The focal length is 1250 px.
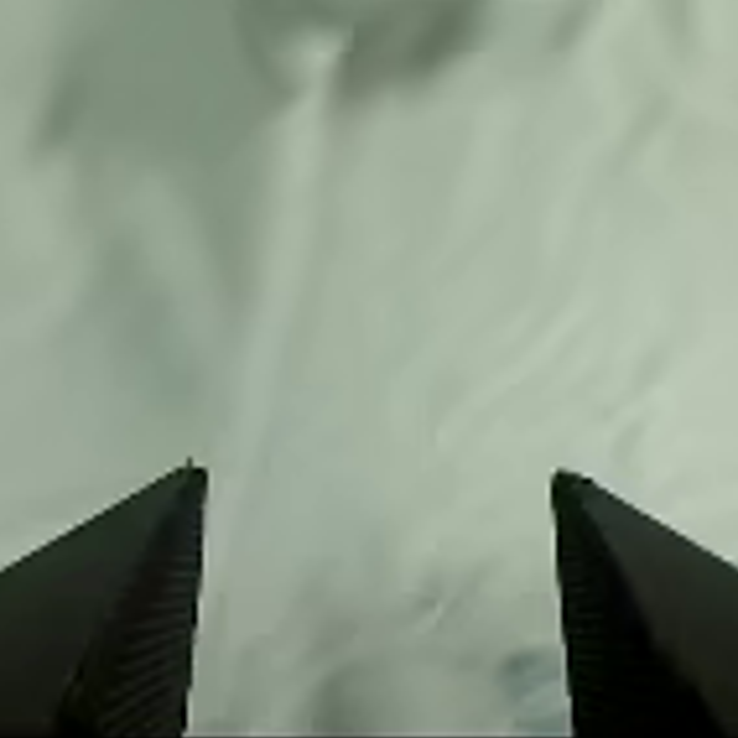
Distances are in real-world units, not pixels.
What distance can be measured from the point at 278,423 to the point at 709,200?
0.178 metres

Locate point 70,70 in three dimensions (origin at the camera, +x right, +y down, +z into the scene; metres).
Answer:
(-0.066, -0.066, 0.276)

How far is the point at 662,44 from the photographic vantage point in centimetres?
38.9

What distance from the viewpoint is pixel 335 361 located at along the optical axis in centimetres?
35.2

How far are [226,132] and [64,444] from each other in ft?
0.284

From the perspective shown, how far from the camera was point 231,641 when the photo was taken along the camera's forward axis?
367 millimetres

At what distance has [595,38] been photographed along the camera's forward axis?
0.370m

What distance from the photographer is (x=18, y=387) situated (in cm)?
29.7

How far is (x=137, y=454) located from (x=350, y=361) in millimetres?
67

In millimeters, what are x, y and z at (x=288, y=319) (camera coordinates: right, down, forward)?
(-22, -13, 337)

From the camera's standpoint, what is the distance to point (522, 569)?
0.433 meters

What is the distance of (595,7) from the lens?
36.6 centimetres

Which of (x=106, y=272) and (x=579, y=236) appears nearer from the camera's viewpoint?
(x=106, y=272)

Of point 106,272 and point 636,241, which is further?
point 636,241

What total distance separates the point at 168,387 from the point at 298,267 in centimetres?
4.7

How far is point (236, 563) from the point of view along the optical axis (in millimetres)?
357

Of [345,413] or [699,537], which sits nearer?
[345,413]

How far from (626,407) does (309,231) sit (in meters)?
0.158

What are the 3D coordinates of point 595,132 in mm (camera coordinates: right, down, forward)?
(70, -73, 383)

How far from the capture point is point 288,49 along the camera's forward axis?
0.308 meters

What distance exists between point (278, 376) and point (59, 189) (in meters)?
0.085
